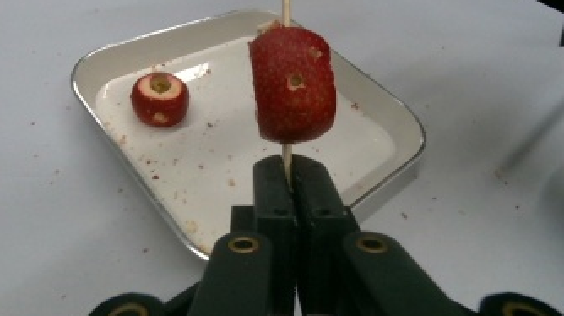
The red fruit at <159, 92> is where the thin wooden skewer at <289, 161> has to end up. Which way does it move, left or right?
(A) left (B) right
A
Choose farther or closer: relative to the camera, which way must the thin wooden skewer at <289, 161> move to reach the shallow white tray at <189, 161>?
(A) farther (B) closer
A
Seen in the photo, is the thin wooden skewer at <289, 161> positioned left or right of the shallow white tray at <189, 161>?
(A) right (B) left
A
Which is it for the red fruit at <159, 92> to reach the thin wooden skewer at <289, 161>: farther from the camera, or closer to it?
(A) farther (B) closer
B
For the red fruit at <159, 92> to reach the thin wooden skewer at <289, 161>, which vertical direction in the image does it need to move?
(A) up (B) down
B
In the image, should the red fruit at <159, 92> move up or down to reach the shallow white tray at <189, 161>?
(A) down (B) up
A
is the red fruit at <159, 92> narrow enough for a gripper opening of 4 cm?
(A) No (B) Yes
B
